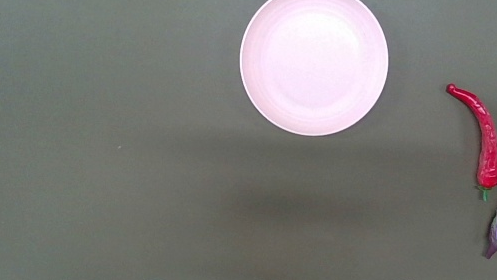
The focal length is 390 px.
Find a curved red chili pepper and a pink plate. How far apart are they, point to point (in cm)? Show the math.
Curved red chili pepper: at (488, 173), depth ≈ 54.5 cm
Pink plate: at (313, 46), depth ≈ 52.8 cm
Gap across the image ≈ 30.3 cm
Depth gap = 54.5 − 52.8 = 1.7 cm
Distance = √(gap across the image² + depth gap²) = √(30.3² + 1.7²) = 30.3 cm
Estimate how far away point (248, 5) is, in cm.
52.5
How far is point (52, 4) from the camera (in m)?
0.529
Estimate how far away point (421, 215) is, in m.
0.583
